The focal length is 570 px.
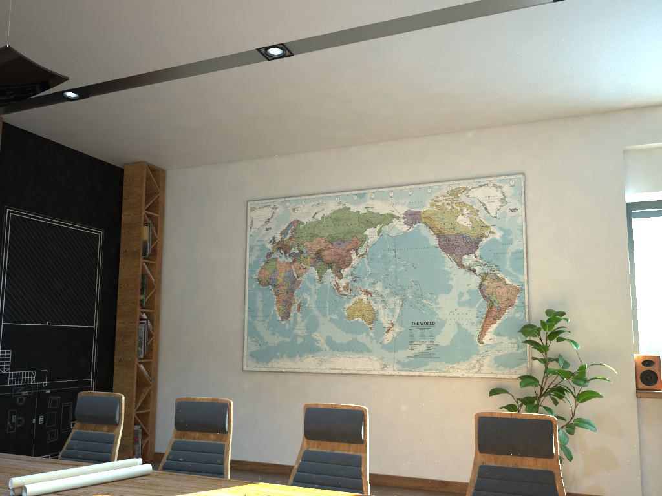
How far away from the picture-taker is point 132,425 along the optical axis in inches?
267

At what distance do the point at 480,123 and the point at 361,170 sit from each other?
1388mm

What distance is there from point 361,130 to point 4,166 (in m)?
3.72

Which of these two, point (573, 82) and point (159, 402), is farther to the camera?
point (159, 402)

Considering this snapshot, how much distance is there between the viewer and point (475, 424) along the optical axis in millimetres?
2946

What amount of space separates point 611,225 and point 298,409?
377 centimetres

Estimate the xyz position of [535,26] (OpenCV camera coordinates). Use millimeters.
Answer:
(1457, -1765, 4078)

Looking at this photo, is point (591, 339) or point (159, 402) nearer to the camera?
point (591, 339)

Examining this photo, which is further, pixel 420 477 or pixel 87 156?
pixel 87 156

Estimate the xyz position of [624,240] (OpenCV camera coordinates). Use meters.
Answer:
(2.76, -0.32, 5.38)

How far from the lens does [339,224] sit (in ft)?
21.3

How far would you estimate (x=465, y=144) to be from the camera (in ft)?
19.9

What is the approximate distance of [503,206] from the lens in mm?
5828

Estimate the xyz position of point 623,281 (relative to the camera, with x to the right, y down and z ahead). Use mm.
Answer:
(2731, 64, 5347)

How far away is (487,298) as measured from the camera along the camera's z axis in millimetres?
5788

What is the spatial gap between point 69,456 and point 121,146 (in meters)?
3.98

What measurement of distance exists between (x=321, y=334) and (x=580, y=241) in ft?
9.37

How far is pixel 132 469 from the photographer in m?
2.81

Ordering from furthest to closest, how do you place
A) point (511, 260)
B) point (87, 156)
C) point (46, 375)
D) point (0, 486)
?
point (87, 156) > point (46, 375) > point (511, 260) > point (0, 486)

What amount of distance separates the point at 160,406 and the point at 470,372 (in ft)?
12.7

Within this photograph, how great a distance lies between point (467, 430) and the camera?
5.73m

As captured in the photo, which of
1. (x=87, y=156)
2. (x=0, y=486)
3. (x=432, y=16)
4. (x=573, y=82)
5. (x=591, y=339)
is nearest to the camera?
(x=0, y=486)

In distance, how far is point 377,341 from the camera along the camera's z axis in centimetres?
618
